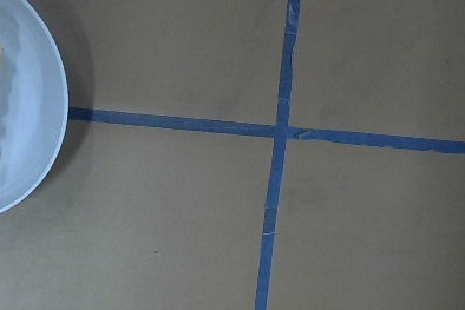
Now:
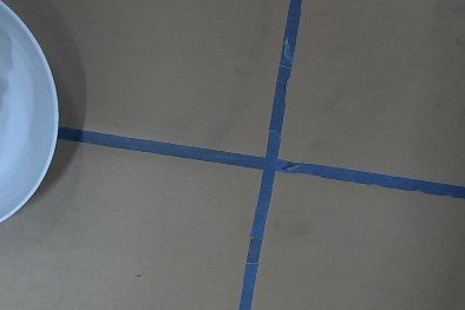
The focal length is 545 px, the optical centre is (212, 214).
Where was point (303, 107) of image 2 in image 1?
[311, 73]
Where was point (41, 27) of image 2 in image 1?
[47, 9]
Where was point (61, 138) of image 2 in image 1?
[72, 118]
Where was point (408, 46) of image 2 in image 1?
[414, 4]
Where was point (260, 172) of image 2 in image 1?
[271, 141]
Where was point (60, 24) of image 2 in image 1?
[65, 4]
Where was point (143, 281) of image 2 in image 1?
[160, 257]
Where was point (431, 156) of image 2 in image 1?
[443, 114]
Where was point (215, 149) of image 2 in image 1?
[225, 120]
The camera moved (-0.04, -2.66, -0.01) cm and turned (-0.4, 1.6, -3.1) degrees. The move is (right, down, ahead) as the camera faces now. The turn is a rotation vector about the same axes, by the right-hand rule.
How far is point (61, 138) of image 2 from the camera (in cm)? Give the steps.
Match in image 1: (72, 118)
Lens distortion: small
With the camera's turn undone = (72, 118) rotated by (0.4, -1.6, 3.1) degrees = (61, 105)
Parallax in y = 105 - 138 = -33 px
Pixels from centre = 105 - 214 = -109 px
Depth = (focal length × move down - pixels from centre × move ahead) / parallax = (545 × (-2.66) - (-109) × (-0.01)) / (-33) = (-1449.7 - 1.09) / (-33) = -1450.79 / (-33) = 44.0 cm
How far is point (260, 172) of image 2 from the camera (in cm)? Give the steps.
Match in image 1: (271, 141)
Lens distortion: small
With the camera's turn undone = (271, 141) rotated by (0.4, -1.6, 3.1) degrees = (260, 140)
Parallax in y = 140 - 172 = -32 px
Pixels from centre = 140 - 214 = -74 px
Depth = (focal length × move down - pixels from centre × move ahead) / parallax = (545 × (-2.66) - (-74) × (-0.01)) / (-32) = (-1449.7 - 0.74) / (-32) = -1450.44 / (-32) = 45.3 cm
